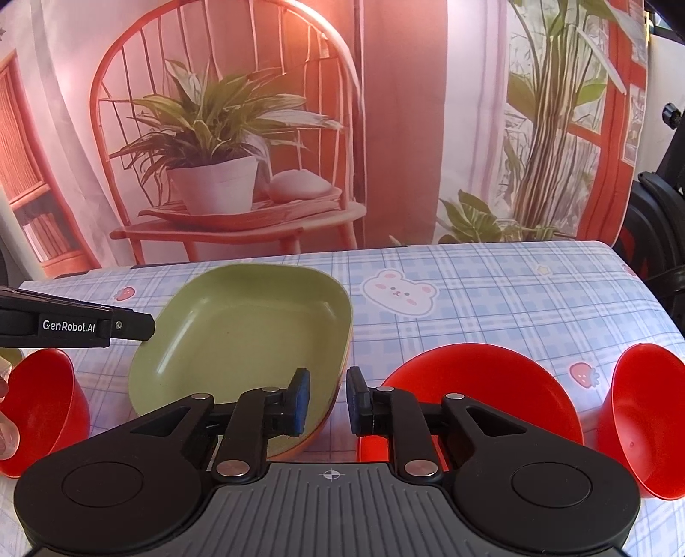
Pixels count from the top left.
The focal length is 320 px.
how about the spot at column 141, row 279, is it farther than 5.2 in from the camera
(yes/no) Yes
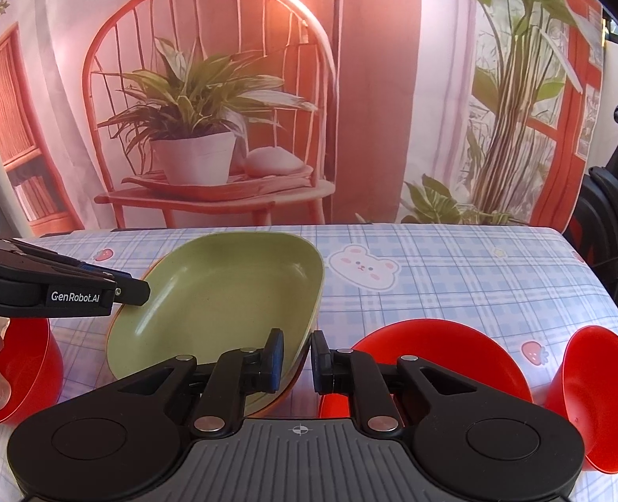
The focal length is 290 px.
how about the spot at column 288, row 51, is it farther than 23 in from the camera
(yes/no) No
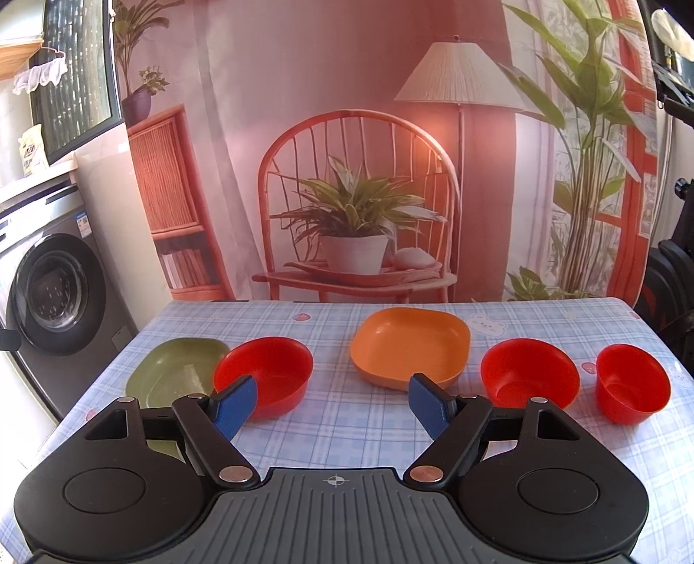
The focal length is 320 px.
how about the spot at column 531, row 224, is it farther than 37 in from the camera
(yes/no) No
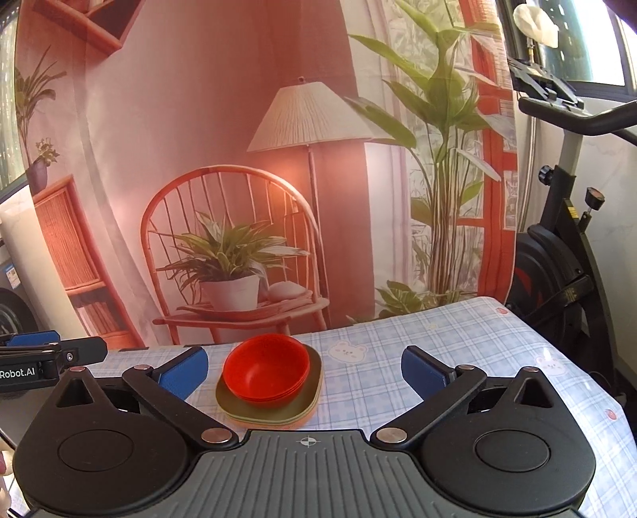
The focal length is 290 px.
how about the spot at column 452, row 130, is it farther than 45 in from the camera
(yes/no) No
